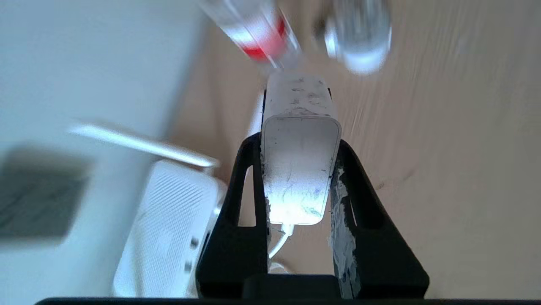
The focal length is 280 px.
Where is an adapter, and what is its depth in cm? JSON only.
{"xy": [299, 169], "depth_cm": 11.5}
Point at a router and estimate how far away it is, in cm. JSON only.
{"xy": [169, 228], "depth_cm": 37.5}
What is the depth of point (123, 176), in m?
0.418
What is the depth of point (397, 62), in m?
0.323
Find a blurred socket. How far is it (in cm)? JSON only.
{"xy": [37, 199], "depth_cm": 32.5}
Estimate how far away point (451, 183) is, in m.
0.281
